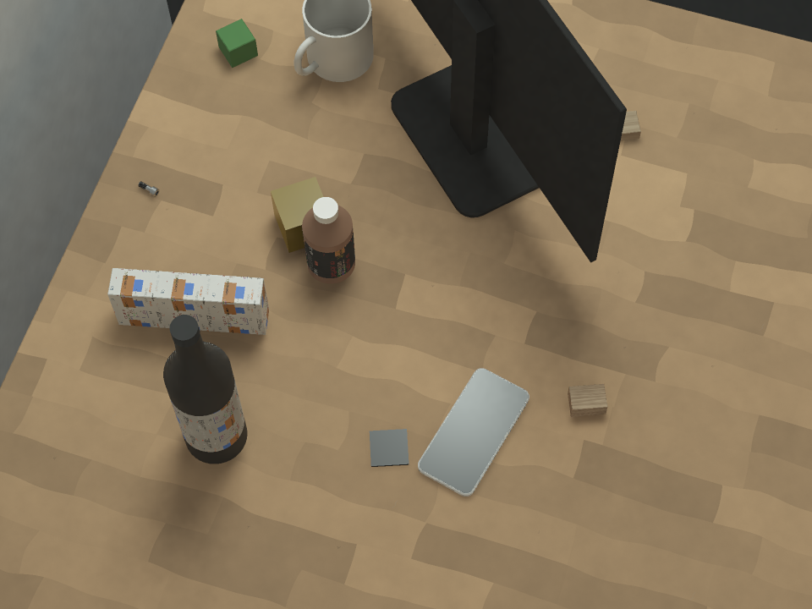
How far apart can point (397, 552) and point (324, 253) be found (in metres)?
0.375

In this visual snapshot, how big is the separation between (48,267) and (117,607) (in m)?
0.768

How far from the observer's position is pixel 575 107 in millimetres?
1807

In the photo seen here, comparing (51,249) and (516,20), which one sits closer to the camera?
(516,20)

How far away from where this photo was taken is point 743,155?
85.05 inches

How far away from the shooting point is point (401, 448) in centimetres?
197.7

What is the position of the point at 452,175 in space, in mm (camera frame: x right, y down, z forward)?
(61, -168, 2139)

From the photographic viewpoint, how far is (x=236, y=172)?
2.155 metres

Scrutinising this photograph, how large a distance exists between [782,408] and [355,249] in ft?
1.866

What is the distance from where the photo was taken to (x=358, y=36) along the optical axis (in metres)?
2.141

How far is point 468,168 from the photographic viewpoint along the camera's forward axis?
7.031ft

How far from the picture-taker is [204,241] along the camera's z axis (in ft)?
6.921

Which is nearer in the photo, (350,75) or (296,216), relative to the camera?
(296,216)

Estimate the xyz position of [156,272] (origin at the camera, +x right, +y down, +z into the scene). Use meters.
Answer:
(-0.304, -0.039, 1.993)

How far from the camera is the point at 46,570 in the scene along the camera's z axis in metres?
1.916

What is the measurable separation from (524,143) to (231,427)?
0.501m

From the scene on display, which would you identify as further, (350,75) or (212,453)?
(350,75)
